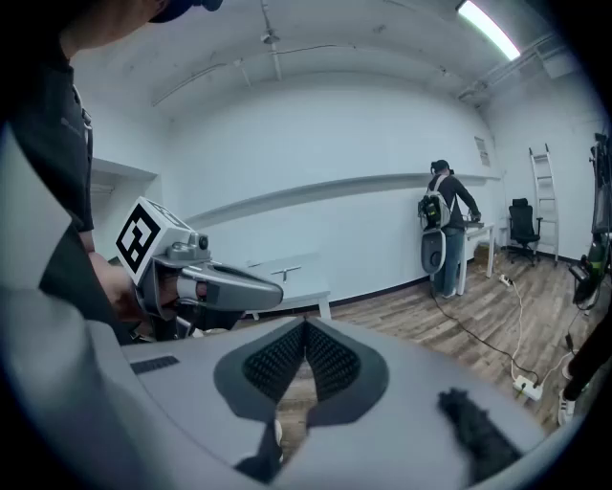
<question>Estimate how far from the lens point (x=281, y=274) is.
A. 2.6 metres
B. 1.1 metres
C. 1.7 metres</question>
<answer>B</answer>
<question>In this picture, how far from the camera is point (x=360, y=118)?
A. 1.3 metres
B. 0.6 metres</question>
<answer>A</answer>
<question>Determine the distance from point (x=367, y=216) to point (x=328, y=237).
A. 0.5 metres
B. 0.3 metres
C. 0.2 metres</question>
<answer>A</answer>
<question>Tell me the distance between the camera and point (x=330, y=262).
A. 3.6 metres
B. 1.7 metres</question>
<answer>B</answer>
<question>Estimate how far from the lens point (x=367, y=216) is.
A. 1.6 metres
B. 2.8 metres</question>
<answer>A</answer>
<question>Give the depth of point (x=230, y=169) relative to the camera.
A. 1.4 metres
B. 2.7 metres</question>
<answer>A</answer>
<question>Under 0.5 metres from the camera, point (x=335, y=121)?
A. No
B. Yes</question>
<answer>A</answer>
